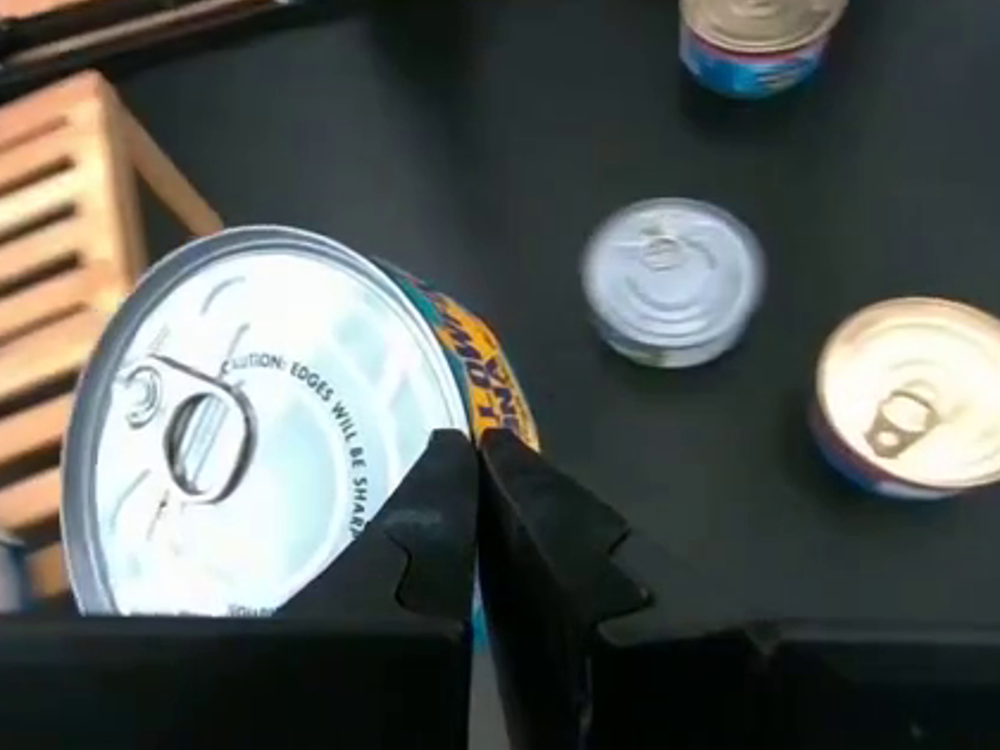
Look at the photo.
Input: If the silver lid @ column 267, row 394 were knocked straight sideways toward the closer of the photo's left and right edges, which edge would it head for, right or left?
Output: Left
Input: To grab the silver lid @ column 267, row 394, should the gripper move toward the left or right side of the image?
Output: Left
